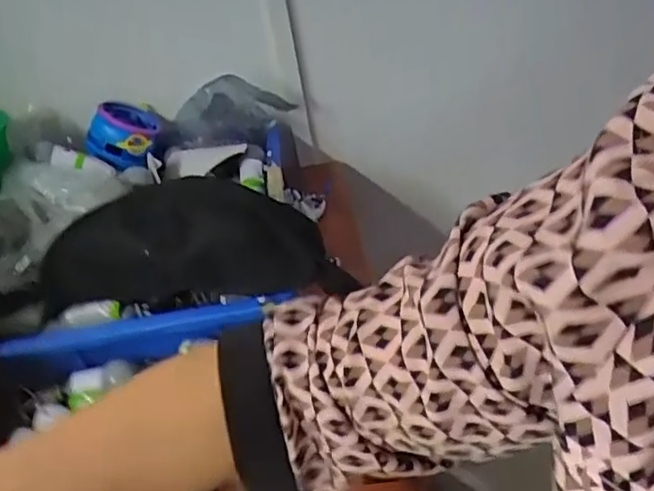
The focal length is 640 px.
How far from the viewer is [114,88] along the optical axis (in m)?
0.814

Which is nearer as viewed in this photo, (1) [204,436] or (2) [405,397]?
(2) [405,397]

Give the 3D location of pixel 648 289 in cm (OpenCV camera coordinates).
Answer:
(9.6, 1.3, 19.3)

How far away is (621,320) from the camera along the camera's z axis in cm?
19.8

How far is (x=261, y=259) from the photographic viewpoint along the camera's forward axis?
1.818 ft

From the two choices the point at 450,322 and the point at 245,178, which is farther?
the point at 245,178

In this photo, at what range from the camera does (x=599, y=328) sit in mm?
200

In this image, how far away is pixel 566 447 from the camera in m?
0.232

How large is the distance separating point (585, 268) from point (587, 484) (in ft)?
0.296

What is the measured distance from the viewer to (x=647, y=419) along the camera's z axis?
7.96 inches

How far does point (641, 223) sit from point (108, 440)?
0.861ft

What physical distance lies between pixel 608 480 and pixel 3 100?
40.08 inches

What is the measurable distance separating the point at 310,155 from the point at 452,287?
616 mm

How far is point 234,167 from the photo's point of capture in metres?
0.742

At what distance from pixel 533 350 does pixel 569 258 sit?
0.053 m

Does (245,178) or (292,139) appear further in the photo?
(292,139)

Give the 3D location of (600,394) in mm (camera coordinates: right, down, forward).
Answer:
(89, 49, 210)

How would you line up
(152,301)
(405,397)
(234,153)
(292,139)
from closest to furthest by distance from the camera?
(405,397) → (152,301) → (234,153) → (292,139)

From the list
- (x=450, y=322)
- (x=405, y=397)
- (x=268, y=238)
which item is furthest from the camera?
(x=268, y=238)

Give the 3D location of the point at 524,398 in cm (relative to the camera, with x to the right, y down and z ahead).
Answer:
(7.8, 6.0, 25.3)

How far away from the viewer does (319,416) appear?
328 millimetres

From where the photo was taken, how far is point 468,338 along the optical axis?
25.5 cm

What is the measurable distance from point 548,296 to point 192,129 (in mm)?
666
